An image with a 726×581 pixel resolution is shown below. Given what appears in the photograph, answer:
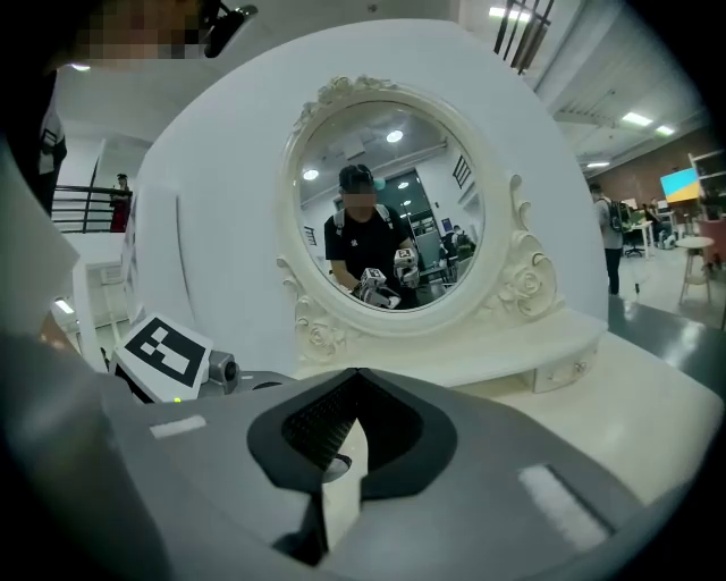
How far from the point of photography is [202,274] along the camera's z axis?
1.998 ft

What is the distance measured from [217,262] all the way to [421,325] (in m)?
0.749

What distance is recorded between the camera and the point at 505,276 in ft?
0.958

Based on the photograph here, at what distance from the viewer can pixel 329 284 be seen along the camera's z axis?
423 millimetres

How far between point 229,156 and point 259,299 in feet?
1.934

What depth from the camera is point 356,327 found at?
39.5 cm

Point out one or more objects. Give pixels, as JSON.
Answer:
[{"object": "oval mirror", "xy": [390, 209]}]

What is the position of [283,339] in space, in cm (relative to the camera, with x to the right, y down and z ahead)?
(-24.2, 17.1, 50.1)

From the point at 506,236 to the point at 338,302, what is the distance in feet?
1.278

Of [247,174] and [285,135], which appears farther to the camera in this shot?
[247,174]

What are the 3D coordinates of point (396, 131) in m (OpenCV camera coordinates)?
(0.095, -0.399, 0.349)

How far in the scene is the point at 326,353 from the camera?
0.434 m

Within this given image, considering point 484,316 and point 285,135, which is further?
point 285,135

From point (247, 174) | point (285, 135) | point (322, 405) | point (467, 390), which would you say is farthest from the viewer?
point (247, 174)

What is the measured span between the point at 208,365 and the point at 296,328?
351mm

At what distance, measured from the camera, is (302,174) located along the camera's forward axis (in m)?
0.421

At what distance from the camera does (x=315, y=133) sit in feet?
1.251

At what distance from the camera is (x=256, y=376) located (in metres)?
0.157
